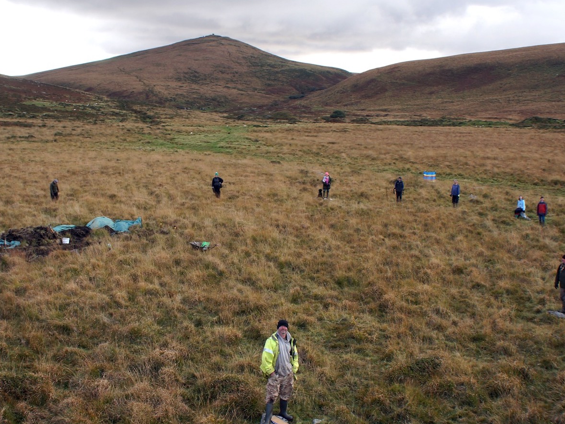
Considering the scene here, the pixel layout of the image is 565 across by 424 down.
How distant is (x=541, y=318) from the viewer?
11.0 metres

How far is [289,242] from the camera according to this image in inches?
628

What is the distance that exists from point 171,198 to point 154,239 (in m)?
6.79

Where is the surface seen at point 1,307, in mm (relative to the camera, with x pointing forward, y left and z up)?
(9544, 6388, -2172)

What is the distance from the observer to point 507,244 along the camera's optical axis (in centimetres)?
1703

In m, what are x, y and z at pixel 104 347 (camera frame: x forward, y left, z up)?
(8.24, 3.44, -2.61)

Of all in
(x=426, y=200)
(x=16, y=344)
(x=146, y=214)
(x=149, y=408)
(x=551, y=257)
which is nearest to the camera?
(x=149, y=408)

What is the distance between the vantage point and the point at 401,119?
254 feet

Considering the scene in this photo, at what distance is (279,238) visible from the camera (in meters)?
16.3

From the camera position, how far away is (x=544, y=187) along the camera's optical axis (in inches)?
1138

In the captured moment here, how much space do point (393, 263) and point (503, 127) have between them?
54719 mm

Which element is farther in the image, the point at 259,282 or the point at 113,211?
the point at 113,211

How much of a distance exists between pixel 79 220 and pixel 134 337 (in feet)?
34.8

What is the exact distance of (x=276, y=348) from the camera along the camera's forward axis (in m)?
6.62

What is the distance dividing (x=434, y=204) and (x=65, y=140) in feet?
123

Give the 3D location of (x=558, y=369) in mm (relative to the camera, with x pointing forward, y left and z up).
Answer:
(8624, -5022, -2928)

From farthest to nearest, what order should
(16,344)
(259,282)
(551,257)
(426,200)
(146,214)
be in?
(426,200) → (146,214) → (551,257) → (259,282) → (16,344)

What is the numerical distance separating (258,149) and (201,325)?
116 feet

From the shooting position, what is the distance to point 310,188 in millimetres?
26426

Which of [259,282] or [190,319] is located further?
[259,282]

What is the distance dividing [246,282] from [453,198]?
14.6 m

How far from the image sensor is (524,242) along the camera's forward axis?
57.3 feet

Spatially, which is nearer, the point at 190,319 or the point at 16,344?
the point at 16,344
